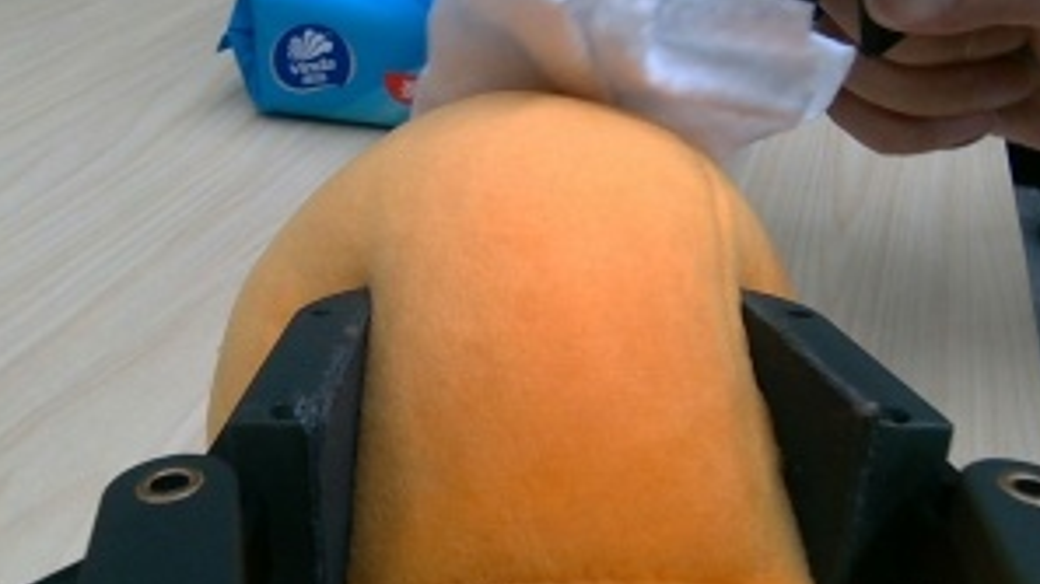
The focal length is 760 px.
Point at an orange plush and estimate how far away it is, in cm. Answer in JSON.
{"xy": [579, 575], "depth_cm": 7.2}
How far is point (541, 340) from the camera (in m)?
0.083
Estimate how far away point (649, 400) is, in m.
0.080
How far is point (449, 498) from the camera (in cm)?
7.9
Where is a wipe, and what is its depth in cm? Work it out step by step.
Location: (572, 12)
Opposite edges: (433, 3), (845, 69)
Span in pixels = sqrt((845 - 433)^2 + (69 - 3)^2) = 417 px
Real span: about 7.0 cm
Distance from the camera = focal length * real span / span in pixels = 760 * 7.0 / 417 = 12.8 cm
